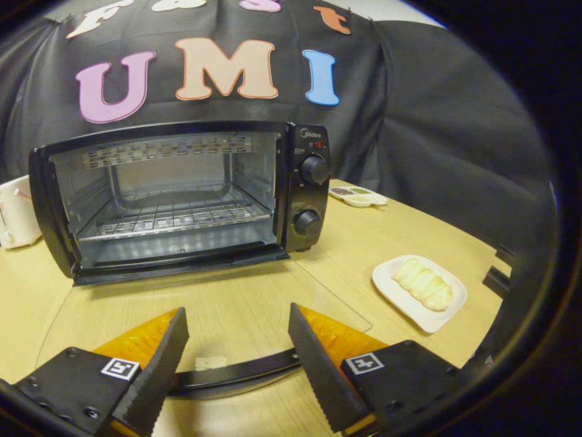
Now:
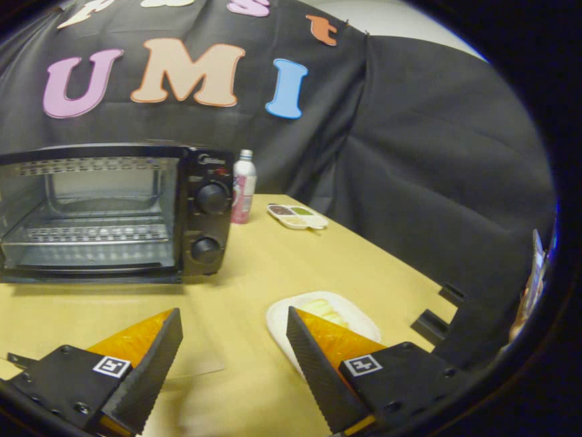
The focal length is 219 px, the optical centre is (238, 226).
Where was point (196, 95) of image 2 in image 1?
[240, 90]
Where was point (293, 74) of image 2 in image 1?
[323, 63]
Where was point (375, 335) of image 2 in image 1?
[460, 291]
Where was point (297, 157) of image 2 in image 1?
[343, 142]
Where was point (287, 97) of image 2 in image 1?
[323, 85]
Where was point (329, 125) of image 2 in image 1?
[365, 109]
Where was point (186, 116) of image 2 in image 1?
[233, 110]
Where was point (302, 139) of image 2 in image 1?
[344, 124]
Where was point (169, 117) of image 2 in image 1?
[218, 112]
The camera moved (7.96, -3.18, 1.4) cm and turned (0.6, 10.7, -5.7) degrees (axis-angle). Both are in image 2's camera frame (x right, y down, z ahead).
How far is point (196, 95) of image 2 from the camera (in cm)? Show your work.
Same point in image 1: (240, 90)
Lens distortion: too large to triangulate
Estimated depth ≈ 59.6 cm
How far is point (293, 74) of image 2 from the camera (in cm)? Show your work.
Same point in image 1: (323, 63)
Lens distortion: too large to triangulate
Estimated depth ≈ 65.2 cm
